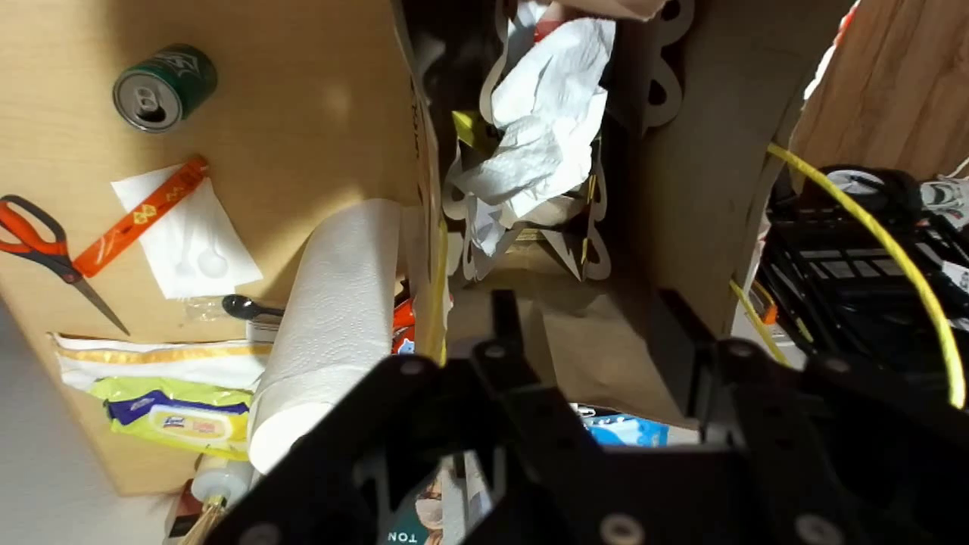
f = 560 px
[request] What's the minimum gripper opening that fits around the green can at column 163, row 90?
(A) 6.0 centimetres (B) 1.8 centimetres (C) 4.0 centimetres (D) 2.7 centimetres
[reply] (A) 6.0 centimetres
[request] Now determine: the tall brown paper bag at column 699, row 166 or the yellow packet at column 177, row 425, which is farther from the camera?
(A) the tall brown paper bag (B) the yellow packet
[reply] (B) the yellow packet
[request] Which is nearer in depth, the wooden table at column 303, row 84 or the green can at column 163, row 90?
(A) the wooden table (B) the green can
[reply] (B) the green can
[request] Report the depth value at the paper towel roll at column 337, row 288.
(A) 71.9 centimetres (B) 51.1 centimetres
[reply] (B) 51.1 centimetres
